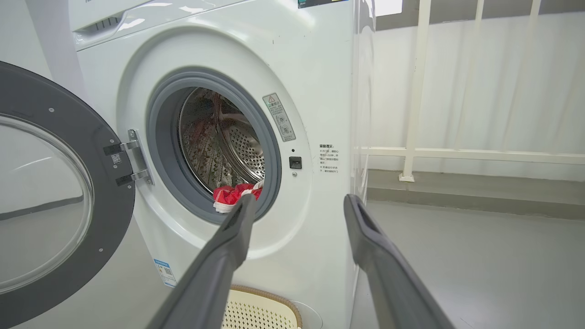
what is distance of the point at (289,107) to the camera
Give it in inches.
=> Roughly 14.3in
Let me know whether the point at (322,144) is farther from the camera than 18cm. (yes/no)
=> Yes
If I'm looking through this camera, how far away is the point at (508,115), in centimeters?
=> Roughly 92.6cm
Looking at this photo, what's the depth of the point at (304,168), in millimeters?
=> Roughly 394mm
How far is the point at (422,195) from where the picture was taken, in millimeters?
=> Roughly 1008mm
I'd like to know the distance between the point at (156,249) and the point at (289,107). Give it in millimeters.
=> Roughly 596mm
